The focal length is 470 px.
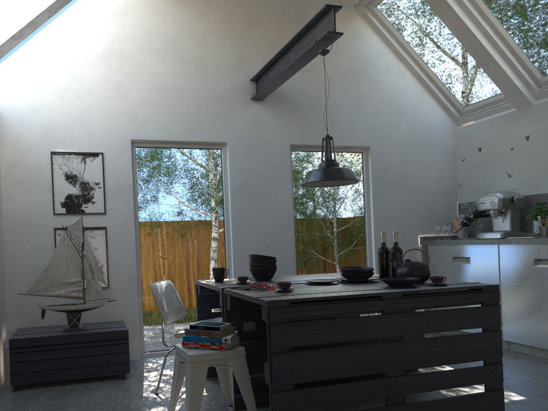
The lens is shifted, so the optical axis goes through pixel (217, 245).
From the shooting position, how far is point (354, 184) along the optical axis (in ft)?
17.3

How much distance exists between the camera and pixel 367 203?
5.29 meters

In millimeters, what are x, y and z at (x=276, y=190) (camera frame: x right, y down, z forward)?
(647, -576, 4933)

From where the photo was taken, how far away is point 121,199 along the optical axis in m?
4.49

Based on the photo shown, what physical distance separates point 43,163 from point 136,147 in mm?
892

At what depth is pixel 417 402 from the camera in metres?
2.64

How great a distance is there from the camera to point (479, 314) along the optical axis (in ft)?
9.06

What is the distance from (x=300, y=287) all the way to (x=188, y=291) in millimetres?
1891

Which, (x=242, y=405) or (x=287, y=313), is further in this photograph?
(x=242, y=405)

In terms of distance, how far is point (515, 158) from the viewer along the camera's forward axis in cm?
482

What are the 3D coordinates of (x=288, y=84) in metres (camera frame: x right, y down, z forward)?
(0.78, -1.71, 4.98)

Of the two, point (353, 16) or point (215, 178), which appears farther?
point (353, 16)

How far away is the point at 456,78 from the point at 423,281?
329 centimetres

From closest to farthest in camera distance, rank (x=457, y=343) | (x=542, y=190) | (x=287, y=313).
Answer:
(x=287, y=313) < (x=457, y=343) < (x=542, y=190)

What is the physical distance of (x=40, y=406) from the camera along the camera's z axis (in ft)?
10.7

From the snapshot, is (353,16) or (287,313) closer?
(287,313)

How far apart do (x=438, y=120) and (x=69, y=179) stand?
4242mm

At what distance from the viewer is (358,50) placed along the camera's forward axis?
5.22 meters

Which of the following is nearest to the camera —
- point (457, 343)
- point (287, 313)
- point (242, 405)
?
point (287, 313)

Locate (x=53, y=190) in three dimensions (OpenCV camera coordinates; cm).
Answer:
(-149, -51, 431)

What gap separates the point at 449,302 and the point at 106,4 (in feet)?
13.0

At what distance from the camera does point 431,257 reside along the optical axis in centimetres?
528

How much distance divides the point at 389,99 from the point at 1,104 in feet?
13.4
